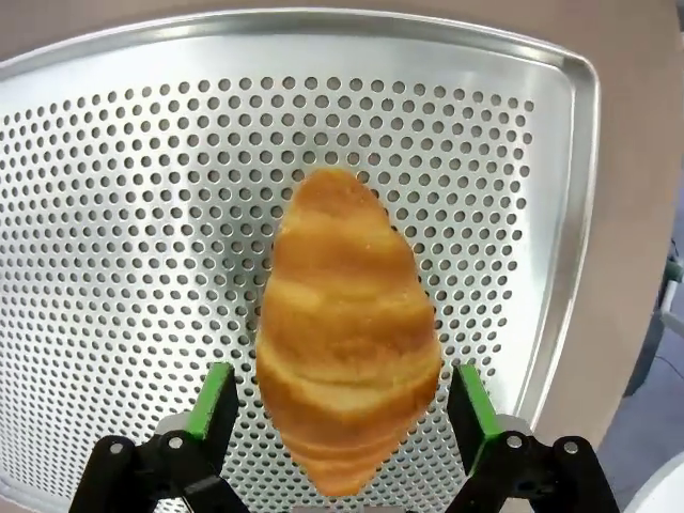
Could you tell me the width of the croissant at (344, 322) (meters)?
Side to side, the width of the croissant at (344, 322) is about 0.063m.
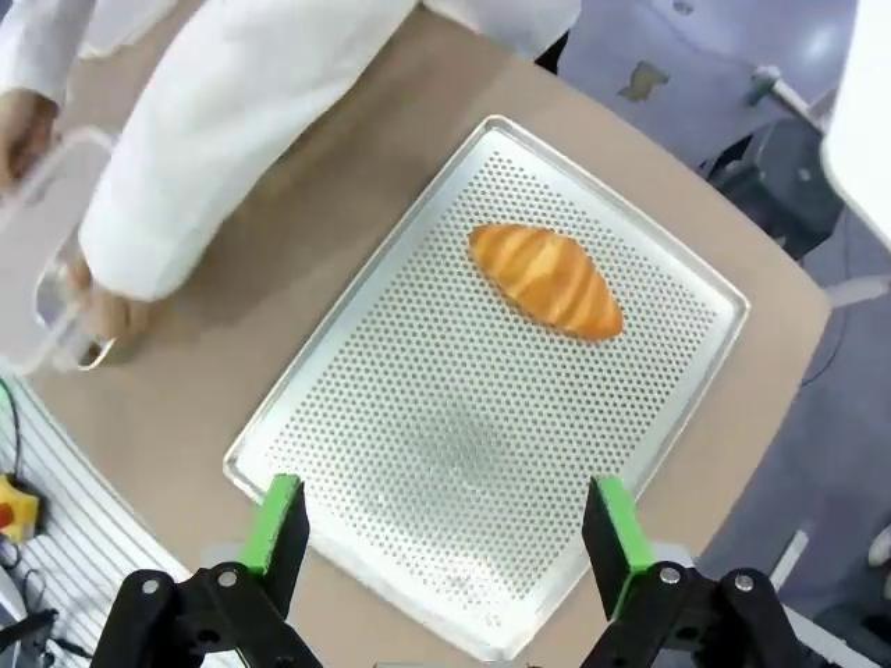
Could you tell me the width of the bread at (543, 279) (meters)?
Side to side, the width of the bread at (543, 279) is about 0.073m.
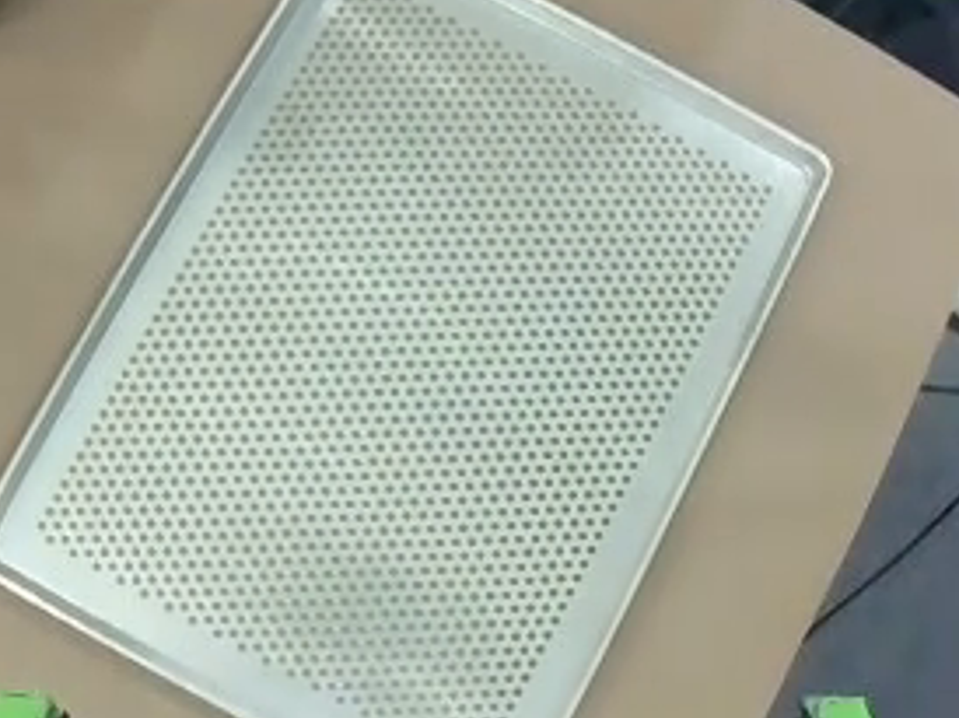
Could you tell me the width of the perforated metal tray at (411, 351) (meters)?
Side to side, the width of the perforated metal tray at (411, 351) is about 0.310m.
